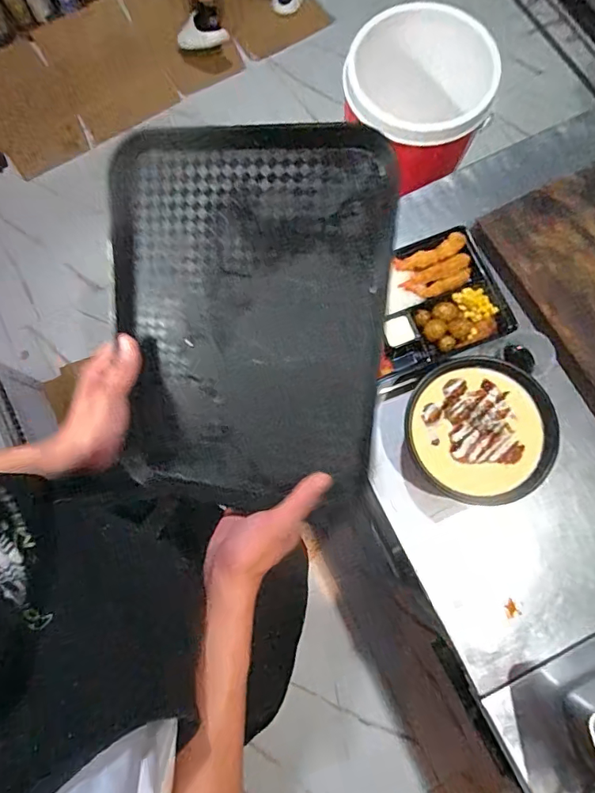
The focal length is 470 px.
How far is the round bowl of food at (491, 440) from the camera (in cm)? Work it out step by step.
Opposite edges: (404, 431), (559, 431)
Actual size ≈ 21.8 cm
Size in the image = 559 − 404 = 155 px
Depth = focal length × actual size ÷ size in the image = 470 × 21.8 ÷ 155 = 66.1 cm
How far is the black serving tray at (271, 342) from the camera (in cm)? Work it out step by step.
Opposite edges: (253, 123), (251, 513)
Actual size ≈ 36.3 cm
Size in the image = √((253 − 251)² + (513 − 123)²) = 390 px
Depth = focal length × actual size ÷ size in the image = 470 × 36.3 ÷ 390 = 43.7 cm
